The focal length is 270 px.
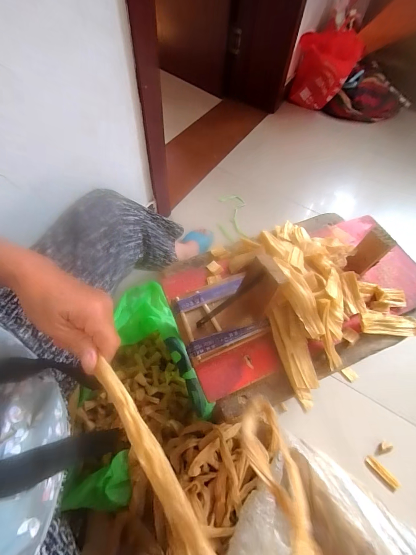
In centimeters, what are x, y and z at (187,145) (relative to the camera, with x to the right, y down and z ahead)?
(-9.1, -57.9, 116.9)

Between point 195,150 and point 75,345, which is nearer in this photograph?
point 75,345

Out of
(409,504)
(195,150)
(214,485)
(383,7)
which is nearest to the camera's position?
(214,485)

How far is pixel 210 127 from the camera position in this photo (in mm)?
1313

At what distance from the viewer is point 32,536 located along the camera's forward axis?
0.242 meters

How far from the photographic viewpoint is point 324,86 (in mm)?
1435

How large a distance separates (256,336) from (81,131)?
56.8 cm

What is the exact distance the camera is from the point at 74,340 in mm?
257

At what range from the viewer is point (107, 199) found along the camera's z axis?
0.456 metres

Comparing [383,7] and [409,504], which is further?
[383,7]

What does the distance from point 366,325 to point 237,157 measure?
1.090 m

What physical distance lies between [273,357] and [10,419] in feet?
0.931

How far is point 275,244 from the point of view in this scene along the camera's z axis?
358 mm

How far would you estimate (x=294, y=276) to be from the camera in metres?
0.313

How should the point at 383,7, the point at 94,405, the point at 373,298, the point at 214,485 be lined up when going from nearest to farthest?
the point at 373,298 → the point at 214,485 → the point at 94,405 → the point at 383,7

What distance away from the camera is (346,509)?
45.0cm

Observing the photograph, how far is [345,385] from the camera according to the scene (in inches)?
29.47

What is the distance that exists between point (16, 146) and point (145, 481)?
638mm

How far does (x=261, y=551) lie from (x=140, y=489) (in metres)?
0.221

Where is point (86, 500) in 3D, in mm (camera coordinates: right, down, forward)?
(-215, 395, 472)

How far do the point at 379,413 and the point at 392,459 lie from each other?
0.335 feet

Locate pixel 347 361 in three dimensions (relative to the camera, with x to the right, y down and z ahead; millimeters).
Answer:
(180, 108, 342)

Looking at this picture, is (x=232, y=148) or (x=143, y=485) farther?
(x=232, y=148)
